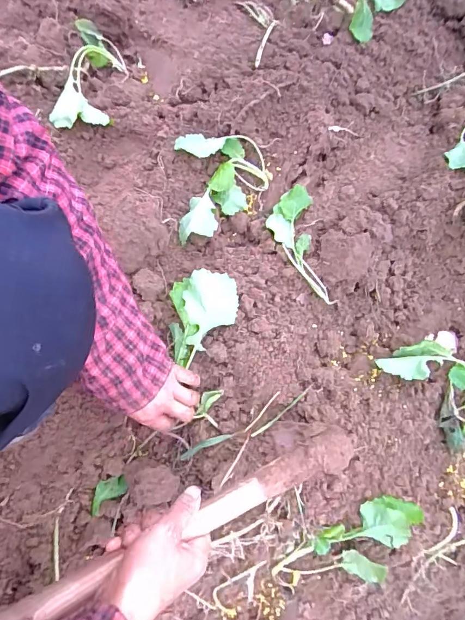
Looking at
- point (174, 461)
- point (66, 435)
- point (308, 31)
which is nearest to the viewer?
point (66, 435)

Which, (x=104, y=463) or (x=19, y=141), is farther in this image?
(x=104, y=463)

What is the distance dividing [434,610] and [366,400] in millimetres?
361

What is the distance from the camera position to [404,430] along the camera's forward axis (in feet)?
1.81

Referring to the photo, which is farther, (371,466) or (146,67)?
(146,67)

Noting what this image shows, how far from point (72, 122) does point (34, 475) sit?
1.486 feet

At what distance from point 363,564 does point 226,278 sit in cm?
41.0

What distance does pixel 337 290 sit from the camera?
1.854 feet

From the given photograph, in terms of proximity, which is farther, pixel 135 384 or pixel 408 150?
pixel 408 150

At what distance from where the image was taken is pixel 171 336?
50.6 cm

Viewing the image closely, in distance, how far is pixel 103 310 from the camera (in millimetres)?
387

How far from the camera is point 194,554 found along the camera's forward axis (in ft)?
1.15

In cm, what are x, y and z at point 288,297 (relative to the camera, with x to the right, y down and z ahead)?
(7.6, -1.7, 55.4)

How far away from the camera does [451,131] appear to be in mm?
630

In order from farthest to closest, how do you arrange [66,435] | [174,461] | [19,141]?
[174,461] → [66,435] → [19,141]

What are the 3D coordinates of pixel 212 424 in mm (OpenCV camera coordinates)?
(-26, 148, 529)

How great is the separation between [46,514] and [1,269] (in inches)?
16.67

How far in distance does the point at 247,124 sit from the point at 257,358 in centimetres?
34.2

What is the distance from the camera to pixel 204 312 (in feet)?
1.64

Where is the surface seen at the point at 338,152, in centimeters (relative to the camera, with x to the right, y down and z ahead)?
(15.7, -23.4, 61.0)

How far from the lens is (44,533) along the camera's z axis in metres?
0.47

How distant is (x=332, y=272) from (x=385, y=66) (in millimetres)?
364

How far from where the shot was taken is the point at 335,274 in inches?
21.22
